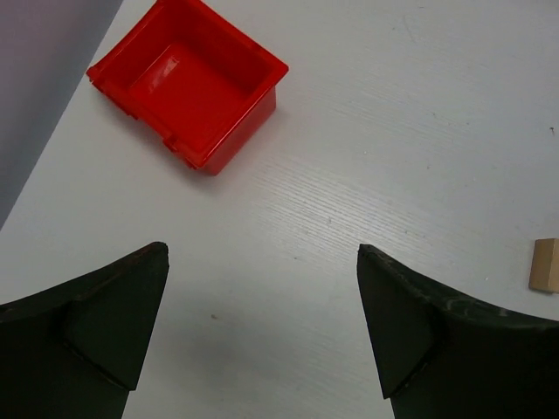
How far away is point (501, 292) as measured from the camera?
34.0 centimetres

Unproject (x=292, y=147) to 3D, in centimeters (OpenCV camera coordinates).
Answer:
(2.1, -7.1, 37.0)

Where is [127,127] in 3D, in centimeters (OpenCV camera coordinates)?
(-16.2, -9.6, 38.0)

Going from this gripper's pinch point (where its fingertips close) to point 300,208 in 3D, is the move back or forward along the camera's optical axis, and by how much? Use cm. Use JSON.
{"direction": "forward", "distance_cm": 21.0}

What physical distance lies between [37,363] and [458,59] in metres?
0.448

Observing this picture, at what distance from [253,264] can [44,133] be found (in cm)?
28.9

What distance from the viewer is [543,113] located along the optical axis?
0.365m

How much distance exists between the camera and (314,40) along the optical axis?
0.387 meters

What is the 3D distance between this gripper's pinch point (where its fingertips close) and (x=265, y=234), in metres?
0.207

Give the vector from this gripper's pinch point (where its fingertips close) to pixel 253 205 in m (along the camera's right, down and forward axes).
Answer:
(-0.015, -0.024, 0.212)

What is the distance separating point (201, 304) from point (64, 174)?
0.686ft

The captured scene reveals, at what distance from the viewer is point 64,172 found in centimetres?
37.4

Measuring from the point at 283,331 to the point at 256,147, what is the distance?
193 millimetres

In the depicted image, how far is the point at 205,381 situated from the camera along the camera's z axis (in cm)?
33.7

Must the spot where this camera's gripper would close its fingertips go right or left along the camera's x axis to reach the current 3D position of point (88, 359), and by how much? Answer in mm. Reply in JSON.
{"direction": "left", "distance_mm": 42}

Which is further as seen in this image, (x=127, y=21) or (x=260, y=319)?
(x=127, y=21)

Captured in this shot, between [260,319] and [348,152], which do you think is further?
[348,152]

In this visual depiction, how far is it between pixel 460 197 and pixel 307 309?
0.197 meters

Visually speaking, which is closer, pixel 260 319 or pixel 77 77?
pixel 260 319

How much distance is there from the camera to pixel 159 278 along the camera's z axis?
0.140 metres

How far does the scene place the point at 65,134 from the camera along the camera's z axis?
0.381m

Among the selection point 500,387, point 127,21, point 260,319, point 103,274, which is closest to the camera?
point 500,387

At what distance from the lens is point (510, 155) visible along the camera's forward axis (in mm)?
360

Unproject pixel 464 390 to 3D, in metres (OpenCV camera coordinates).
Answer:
(0.037, 0.035, 0.066)

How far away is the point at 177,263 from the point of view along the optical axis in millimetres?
355

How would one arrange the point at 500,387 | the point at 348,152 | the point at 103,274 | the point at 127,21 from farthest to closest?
1. the point at 127,21
2. the point at 348,152
3. the point at 103,274
4. the point at 500,387

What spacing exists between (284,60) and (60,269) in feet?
1.089
